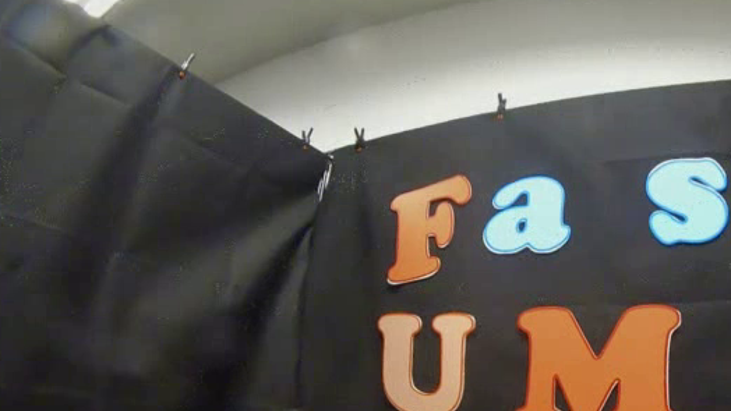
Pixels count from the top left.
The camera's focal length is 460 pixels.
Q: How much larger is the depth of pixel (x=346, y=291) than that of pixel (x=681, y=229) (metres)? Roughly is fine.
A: 0.6 meters.
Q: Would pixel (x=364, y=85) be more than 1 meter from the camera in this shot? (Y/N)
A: Y.
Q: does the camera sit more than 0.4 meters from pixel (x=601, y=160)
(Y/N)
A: Y.
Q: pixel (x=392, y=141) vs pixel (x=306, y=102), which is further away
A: Pixel (x=306, y=102).
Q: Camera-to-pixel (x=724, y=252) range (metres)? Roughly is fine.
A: 0.7 meters.
